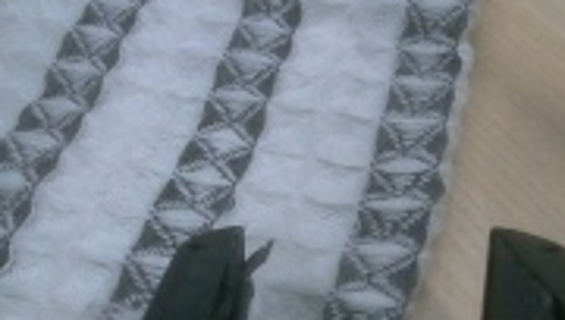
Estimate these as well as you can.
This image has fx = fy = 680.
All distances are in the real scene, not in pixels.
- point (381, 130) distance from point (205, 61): 0.04 meters
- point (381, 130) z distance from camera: 0.14 meters
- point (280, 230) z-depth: 0.13 meters
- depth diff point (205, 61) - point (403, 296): 0.04 meters
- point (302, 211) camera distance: 0.13 meters
